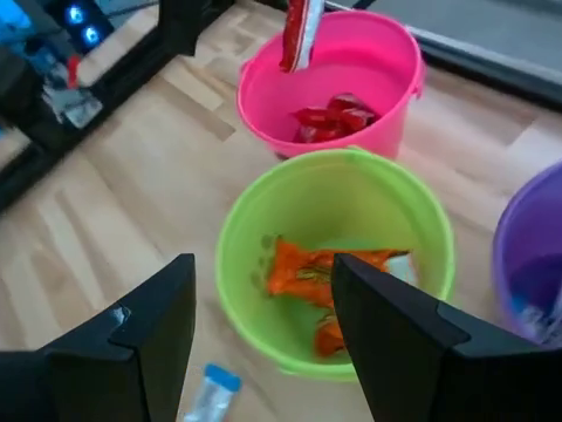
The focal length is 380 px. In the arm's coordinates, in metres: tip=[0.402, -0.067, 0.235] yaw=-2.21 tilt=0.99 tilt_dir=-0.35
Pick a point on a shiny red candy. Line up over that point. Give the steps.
Shiny red candy: pixel (302, 33)
Where the gripper would land: (374, 384)
Error right in the image ≈ 0.010 m (as if seen from straight overhead; perspective puts the point's pixel left of the landing spot)
Error up in the image ≈ 0.212 m
Image right, in the arm's axes = (cos(yaw), sin(yaw)) = (cos(-2.21), sin(-2.21)) = (-0.597, -0.803)
Image up, in the arm's axes = (-sin(yaw), cos(yaw)) = (0.803, -0.597)
Move = error right · image right + error up · image up = 0.010 · (-0.597, -0.803) + 0.212 · (0.803, -0.597) = (0.164, -0.135) m
New position = tip + move = (0.402, -0.067) + (0.164, -0.135) = (0.566, -0.202) m
Distance to move = √(0.164² + (-0.135)²) = 0.212 m
Lined up before moving (within 0.02 m)? 0.212 ≥ 0.02, so no
